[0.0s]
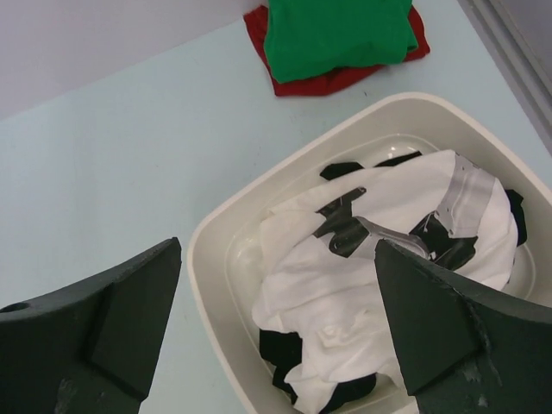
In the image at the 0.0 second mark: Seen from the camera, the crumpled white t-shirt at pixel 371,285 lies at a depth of 30.7 cm.
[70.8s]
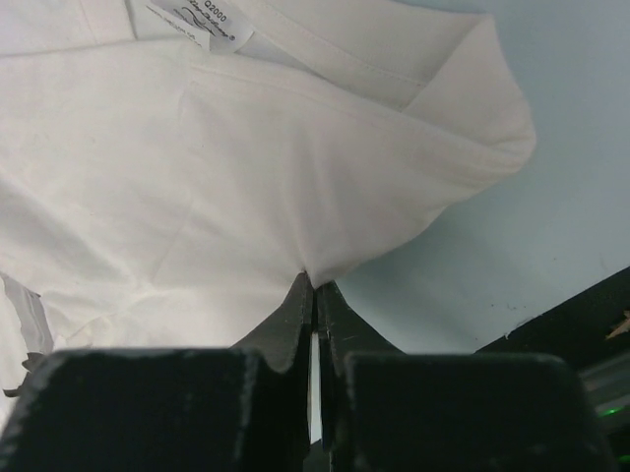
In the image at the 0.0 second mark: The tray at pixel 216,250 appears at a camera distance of 43.5 cm.
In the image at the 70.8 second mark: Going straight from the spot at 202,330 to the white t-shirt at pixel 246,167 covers 10.2 cm.
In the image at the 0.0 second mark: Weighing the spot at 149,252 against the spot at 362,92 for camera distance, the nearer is the spot at 149,252.
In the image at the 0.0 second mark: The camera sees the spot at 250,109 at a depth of 52.5 cm.
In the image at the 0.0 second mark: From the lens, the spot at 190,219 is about 49.4 cm away.
